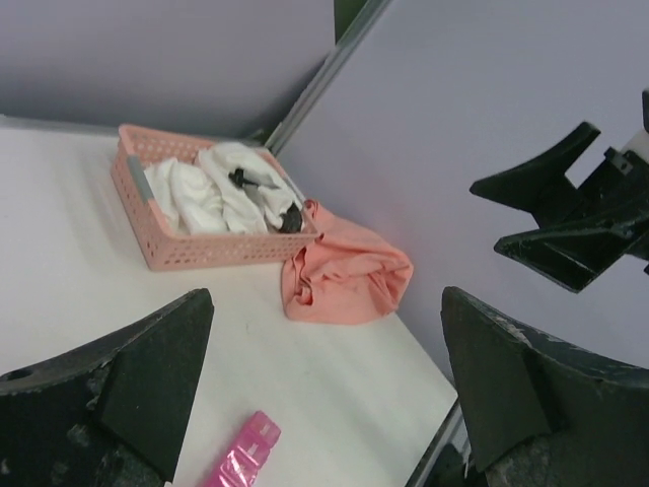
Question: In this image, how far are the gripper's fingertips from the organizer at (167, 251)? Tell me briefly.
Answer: Roughly 40.7 cm.

